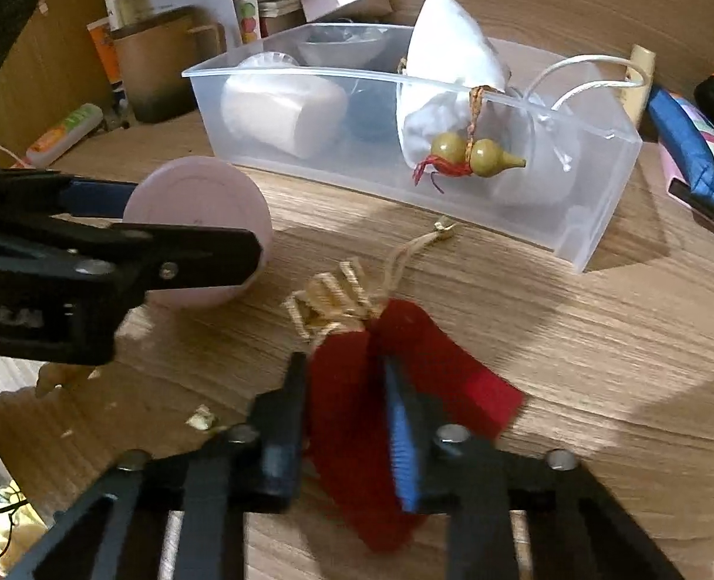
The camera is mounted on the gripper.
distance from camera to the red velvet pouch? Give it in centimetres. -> Approx. 10.8 cm
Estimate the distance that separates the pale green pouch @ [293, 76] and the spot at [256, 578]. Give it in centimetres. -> No pale green pouch in view
